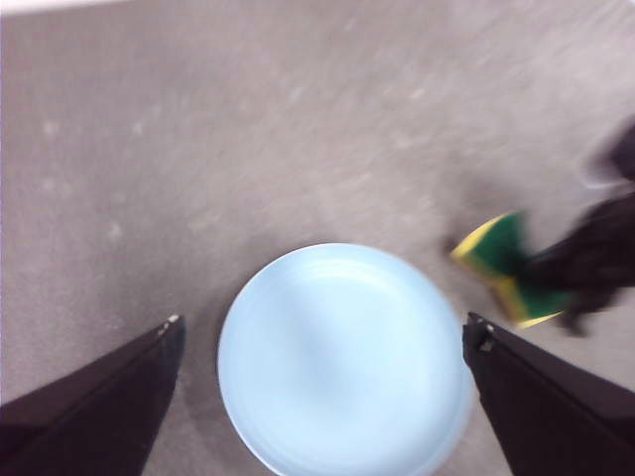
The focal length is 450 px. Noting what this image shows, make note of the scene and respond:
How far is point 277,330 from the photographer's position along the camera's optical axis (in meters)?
0.379

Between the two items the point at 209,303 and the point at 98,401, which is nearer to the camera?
the point at 98,401

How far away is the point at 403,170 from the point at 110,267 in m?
0.318

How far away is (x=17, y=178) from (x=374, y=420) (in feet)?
1.286

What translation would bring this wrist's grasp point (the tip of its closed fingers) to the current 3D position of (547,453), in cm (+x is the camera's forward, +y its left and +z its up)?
(-4.1, -4.5, -1.7)

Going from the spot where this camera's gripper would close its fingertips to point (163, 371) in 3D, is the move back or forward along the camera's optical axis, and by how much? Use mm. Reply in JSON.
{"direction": "back", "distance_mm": 21}

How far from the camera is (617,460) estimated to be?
7.2 centimetres

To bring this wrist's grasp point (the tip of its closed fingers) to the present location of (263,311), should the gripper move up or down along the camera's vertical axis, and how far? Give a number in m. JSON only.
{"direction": "down", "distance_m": 0.035}

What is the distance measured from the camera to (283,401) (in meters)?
0.350

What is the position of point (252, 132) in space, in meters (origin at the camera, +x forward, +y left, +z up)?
(0.509, 0.082, 0.120)

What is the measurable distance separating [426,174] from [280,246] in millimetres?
197

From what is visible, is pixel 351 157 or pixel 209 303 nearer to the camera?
pixel 209 303

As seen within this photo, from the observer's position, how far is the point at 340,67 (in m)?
0.595

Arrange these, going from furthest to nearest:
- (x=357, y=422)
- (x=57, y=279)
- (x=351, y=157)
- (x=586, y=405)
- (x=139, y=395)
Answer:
(x=351, y=157), (x=57, y=279), (x=357, y=422), (x=139, y=395), (x=586, y=405)

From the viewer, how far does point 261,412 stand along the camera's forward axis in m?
0.343

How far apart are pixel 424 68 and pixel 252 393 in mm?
485

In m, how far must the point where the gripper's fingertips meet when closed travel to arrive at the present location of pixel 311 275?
0.275

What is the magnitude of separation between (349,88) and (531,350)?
0.519 m

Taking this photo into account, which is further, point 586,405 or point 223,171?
point 223,171

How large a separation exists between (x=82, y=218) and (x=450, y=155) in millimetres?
400

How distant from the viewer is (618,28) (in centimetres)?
76.6

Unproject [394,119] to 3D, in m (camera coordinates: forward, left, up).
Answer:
(0.558, -0.086, 0.148)

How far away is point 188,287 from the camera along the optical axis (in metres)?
0.395

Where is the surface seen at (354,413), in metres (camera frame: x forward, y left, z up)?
(0.354, -0.023, -0.137)

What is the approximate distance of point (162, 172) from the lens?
458mm

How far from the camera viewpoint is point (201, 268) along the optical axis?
407 mm

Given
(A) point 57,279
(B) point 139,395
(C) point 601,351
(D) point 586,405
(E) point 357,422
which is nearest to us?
(D) point 586,405
